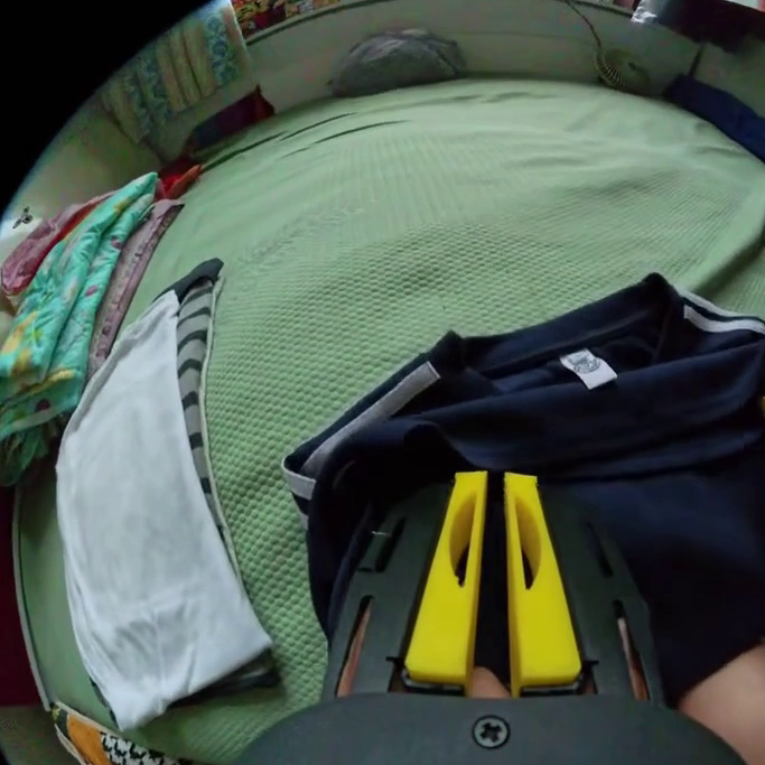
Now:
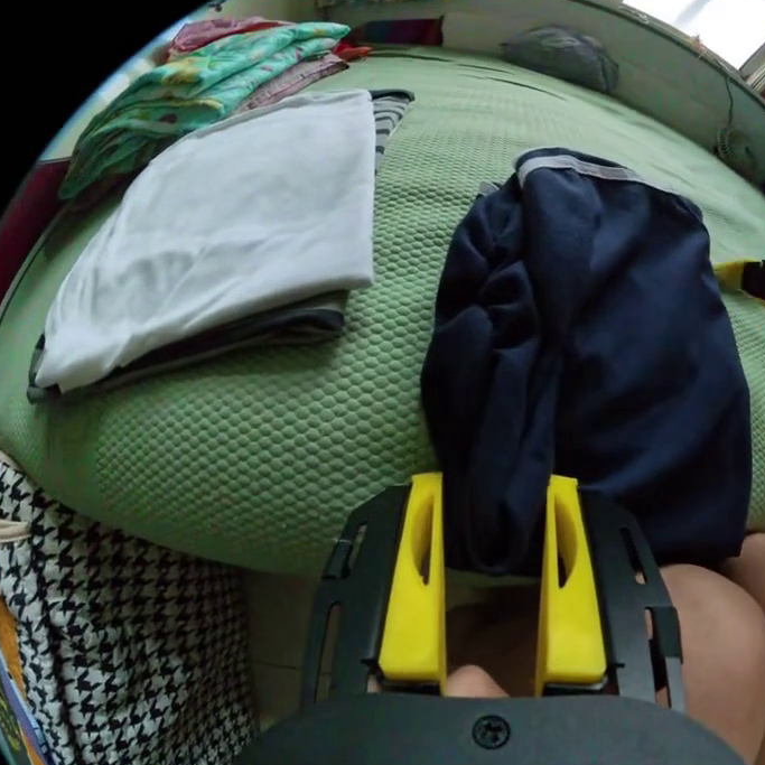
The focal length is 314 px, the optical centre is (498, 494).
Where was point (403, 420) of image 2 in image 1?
hidden
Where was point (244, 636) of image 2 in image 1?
hidden
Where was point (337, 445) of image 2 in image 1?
hidden
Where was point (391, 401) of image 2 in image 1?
hidden
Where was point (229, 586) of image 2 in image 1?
hidden
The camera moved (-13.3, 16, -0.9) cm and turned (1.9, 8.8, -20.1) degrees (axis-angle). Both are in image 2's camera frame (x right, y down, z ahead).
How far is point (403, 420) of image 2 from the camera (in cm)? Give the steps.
Match in image 1: hidden, so can't triangulate
Depth by eye ≈ 16.2 cm
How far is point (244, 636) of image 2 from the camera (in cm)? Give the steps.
Match in image 1: hidden, so can't triangulate
Depth by eye ≈ 45.6 cm
